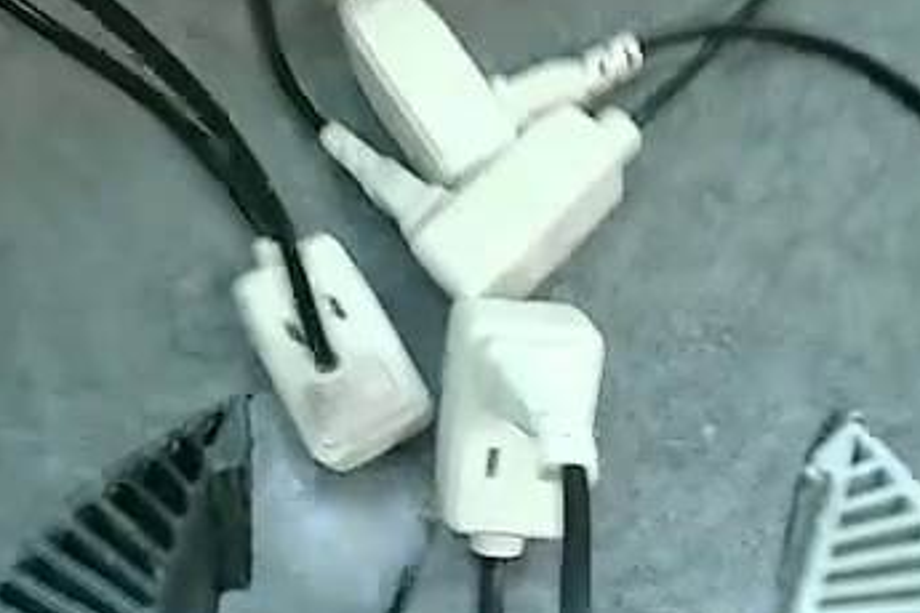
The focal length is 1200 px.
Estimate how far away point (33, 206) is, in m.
0.314
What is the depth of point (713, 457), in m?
0.269
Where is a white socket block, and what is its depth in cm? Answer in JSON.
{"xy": [430, 94], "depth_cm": 27.2}
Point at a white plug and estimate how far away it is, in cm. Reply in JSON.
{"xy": [353, 411], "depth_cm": 26.7}
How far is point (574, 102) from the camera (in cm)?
26.8
